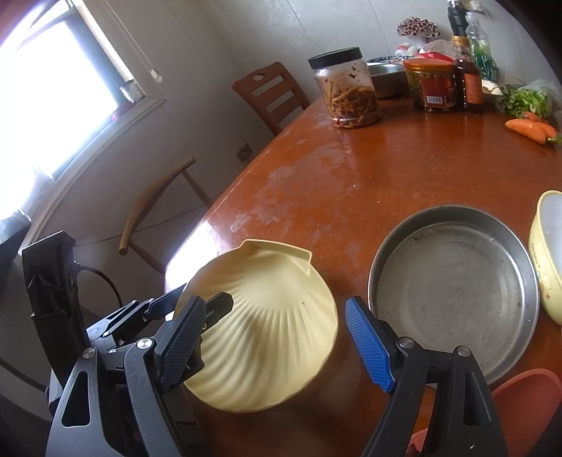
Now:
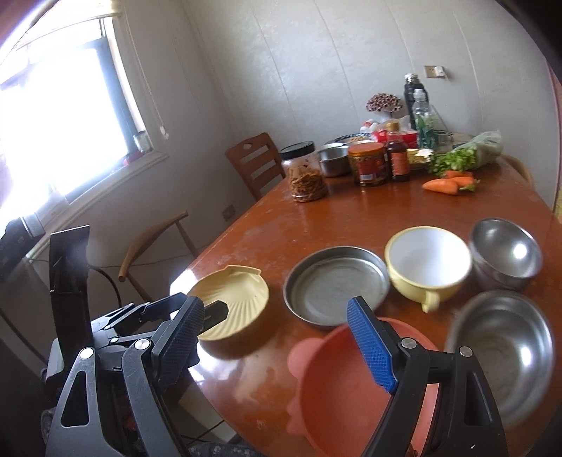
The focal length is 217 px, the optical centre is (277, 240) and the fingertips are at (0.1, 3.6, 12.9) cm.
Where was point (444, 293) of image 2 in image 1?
out of view
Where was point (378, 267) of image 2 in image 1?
[512, 252]
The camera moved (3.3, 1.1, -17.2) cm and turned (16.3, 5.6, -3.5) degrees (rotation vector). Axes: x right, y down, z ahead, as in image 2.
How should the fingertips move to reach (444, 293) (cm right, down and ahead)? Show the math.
Match in image 1: out of view, so can't triangulate
Depth: about 17.2 cm
Right of the camera: about 17.5 cm
Down from the camera: about 5.5 cm
Offset = (right, down, depth) - fingertips = (17.5, 5.5, 17.2) - (0.1, 3.6, 12.9) = (17.4, 1.9, 4.3) cm
Between the fingers? no
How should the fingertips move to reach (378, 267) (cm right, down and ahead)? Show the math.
Match in image 1: (512, 252)
Lens distortion: too large to triangulate
Depth: about 27.2 cm
Right of the camera: about 13.8 cm
Down from the camera: about 3.7 cm
Offset = (right, down, depth) - fingertips = (13.8, 3.7, 27.2) - (0.1, 3.6, 12.9) = (13.7, 0.1, 14.3) cm
Between the fingers? no
